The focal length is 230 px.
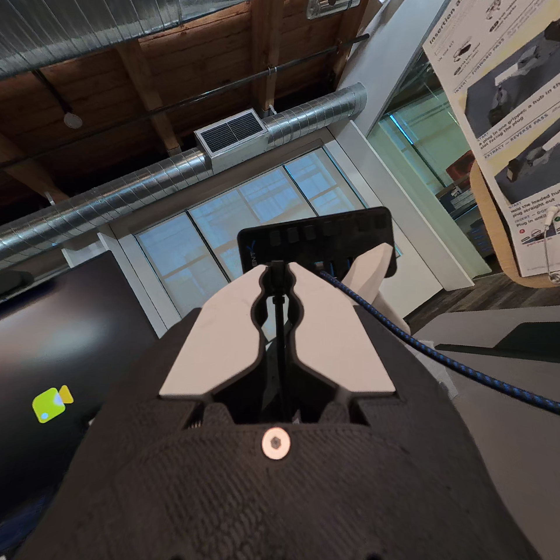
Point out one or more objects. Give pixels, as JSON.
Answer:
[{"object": "braided blue-black cable", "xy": [422, 345]}]

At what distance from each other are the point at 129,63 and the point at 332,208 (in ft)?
8.502

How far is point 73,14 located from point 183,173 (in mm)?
1300

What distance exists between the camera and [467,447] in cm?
5.3

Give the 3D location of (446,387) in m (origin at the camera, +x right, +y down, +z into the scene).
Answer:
(0.302, 0.194, 0.426)

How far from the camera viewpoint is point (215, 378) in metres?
0.068

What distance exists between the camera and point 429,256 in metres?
3.218

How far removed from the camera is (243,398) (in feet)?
0.236

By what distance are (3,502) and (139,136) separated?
2.986 metres

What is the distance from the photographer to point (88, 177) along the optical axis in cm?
259.4

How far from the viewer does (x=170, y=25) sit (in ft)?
4.438

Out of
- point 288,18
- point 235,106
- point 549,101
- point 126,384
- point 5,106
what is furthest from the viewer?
point 235,106

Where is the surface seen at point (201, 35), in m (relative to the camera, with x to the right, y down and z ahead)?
(-0.696, -2.175, 2.087)

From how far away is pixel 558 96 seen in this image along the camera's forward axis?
0.932 ft

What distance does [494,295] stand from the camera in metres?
2.353

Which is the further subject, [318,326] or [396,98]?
[396,98]

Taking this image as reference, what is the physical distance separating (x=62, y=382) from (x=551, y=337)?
184.6cm

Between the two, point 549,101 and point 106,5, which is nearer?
point 549,101
